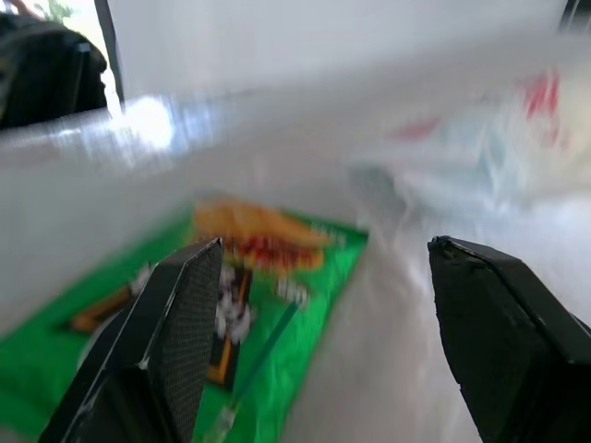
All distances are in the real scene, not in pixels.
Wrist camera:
### distance from the spot at column 531, row 422 to the spot at column 529, row 313?
1.8 centimeters

### What is the depth value of the spot at column 510, row 281?
Options: 7.0 centimeters | 3.8 centimeters
7.0 centimeters

### What's the straight distance from the spot at column 171, row 341 over to the spot at column 204, row 355?
Options: 0.9 centimeters | 8.9 centimeters | 2.0 centimeters | 4.2 centimeters
2.0 centimeters

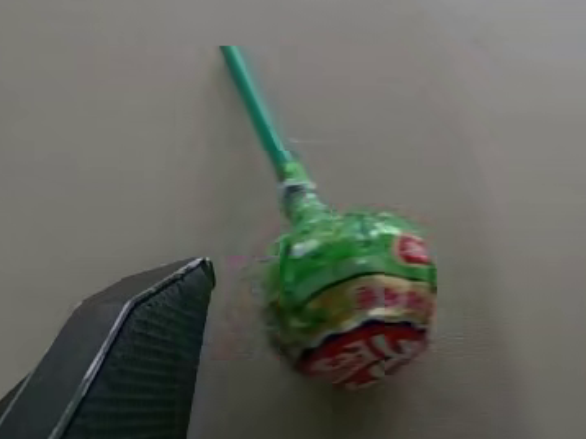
### distance from the spot at column 76, row 328 to the green-wrapped lollipop at column 347, row 300?
Options: 2.4 centimeters | 3.5 centimeters
3.5 centimeters

### What is the depth value of the spot at column 76, row 328?
Options: 4.8 centimeters | 7.5 centimeters
7.5 centimeters

### What's the straight distance from the spot at column 563, row 361 over to the spot at column 483, row 328?
1.3 centimeters

